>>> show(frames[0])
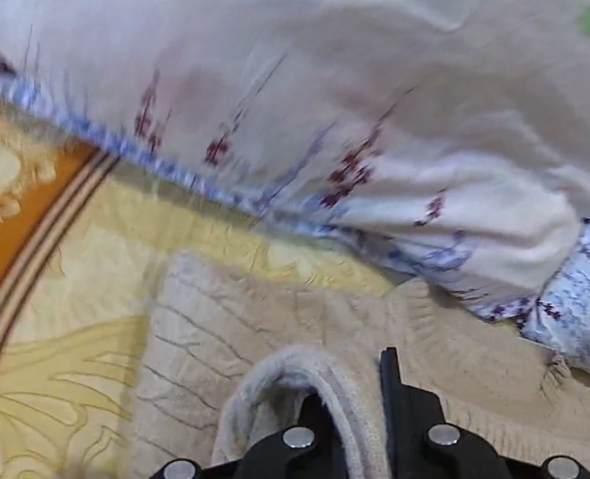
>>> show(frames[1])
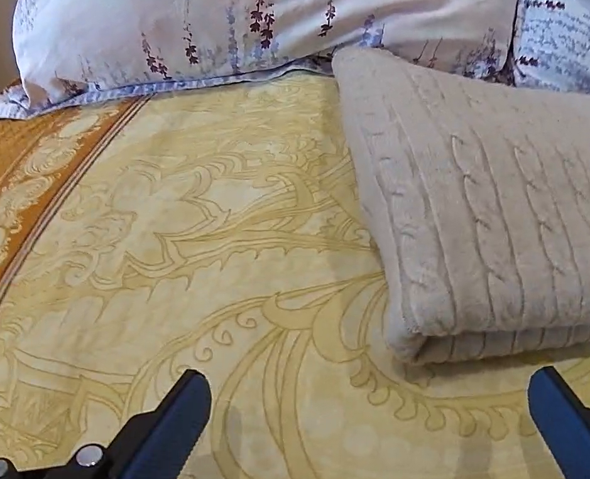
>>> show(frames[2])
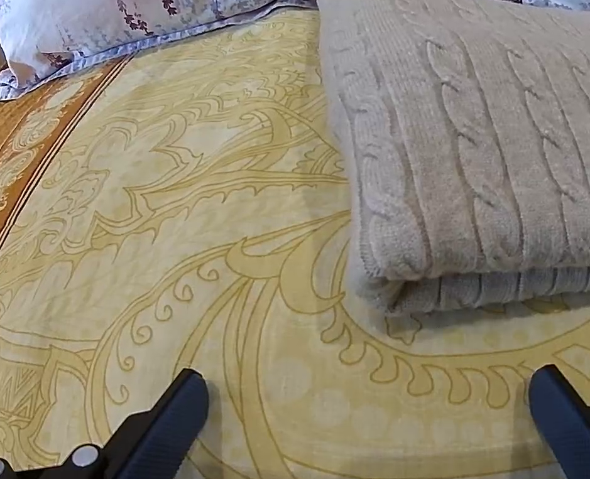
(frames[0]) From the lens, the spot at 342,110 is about 163 mm away.
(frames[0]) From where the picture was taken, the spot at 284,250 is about 217 mm away.
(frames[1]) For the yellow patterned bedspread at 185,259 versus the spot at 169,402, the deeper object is the yellow patterned bedspread at 185,259.
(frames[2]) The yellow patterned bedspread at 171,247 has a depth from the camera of 153 mm.
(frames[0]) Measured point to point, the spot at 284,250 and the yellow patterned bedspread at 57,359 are 134 mm apart.
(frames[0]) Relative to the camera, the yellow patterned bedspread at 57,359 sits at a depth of 121 mm.
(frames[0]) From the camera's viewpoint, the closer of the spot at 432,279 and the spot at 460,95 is the spot at 460,95.
